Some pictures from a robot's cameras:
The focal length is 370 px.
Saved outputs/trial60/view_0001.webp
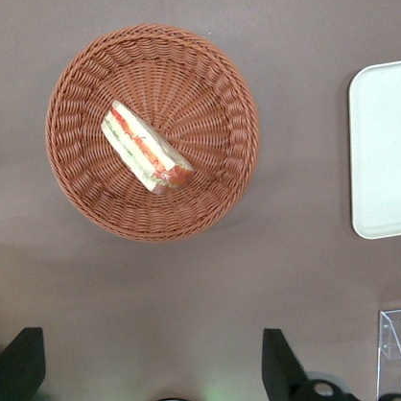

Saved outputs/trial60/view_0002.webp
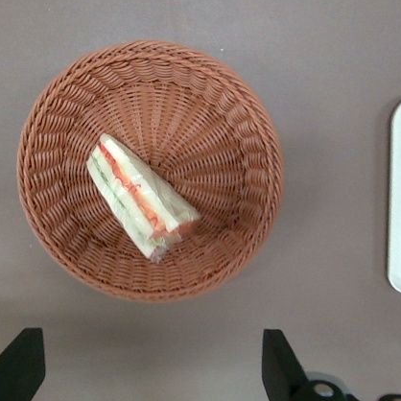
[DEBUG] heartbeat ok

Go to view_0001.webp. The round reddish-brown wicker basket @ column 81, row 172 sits 554 mm from the camera.
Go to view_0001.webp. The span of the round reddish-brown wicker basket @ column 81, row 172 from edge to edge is 291 mm.
